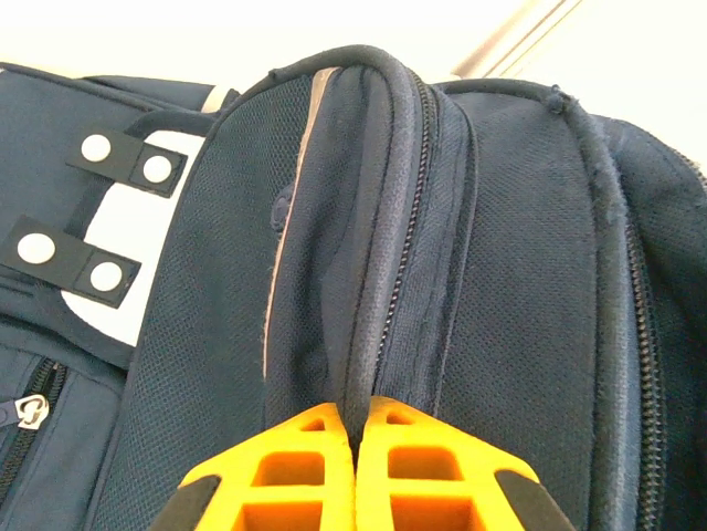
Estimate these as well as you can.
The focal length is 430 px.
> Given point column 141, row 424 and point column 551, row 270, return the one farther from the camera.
Point column 141, row 424
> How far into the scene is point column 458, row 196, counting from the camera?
112 mm
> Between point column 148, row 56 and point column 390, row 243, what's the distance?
407 mm
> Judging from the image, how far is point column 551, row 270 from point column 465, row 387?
37 mm
